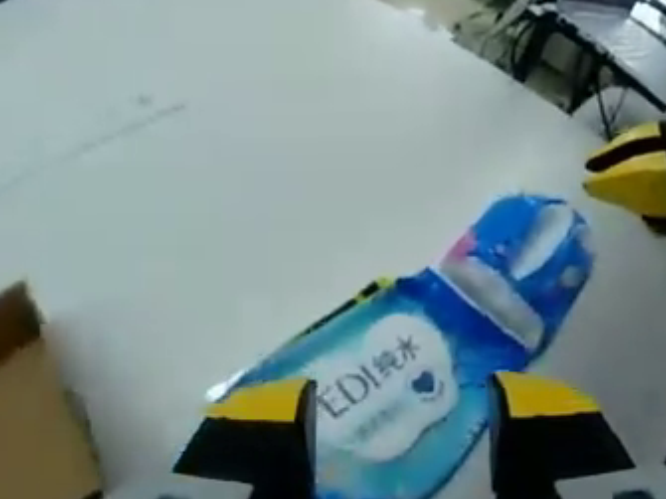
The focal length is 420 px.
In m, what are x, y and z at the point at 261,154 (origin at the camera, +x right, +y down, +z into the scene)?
(-0.069, -0.088, 0.386)

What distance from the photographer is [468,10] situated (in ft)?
9.135

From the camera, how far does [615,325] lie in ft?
1.029

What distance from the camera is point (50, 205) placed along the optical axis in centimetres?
31.5

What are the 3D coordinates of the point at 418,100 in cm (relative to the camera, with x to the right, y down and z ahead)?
(10.2, -18.1, 48.0)

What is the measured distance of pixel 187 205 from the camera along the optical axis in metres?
0.339

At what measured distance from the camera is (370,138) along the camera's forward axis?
42.1 cm

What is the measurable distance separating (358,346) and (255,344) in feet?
0.242

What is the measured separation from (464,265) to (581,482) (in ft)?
0.799

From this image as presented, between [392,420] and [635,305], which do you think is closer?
[392,420]

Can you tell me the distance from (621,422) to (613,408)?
15 mm

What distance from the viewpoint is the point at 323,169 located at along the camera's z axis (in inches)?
15.18

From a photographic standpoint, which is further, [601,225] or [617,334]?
[601,225]

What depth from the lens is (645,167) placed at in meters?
0.150

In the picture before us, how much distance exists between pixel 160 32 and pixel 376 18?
1.158 feet

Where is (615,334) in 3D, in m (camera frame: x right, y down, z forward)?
(0.245, 0.085, 0.307)

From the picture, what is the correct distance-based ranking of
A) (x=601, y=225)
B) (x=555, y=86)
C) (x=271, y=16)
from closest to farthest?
(x=601, y=225) < (x=271, y=16) < (x=555, y=86)

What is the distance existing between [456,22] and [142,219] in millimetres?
2950

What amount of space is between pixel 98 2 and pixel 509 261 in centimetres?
74.6

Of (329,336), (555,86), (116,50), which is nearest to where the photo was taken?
(329,336)

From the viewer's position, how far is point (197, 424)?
24.0 centimetres

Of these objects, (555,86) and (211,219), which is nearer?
(211,219)

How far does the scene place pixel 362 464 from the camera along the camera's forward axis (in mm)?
204
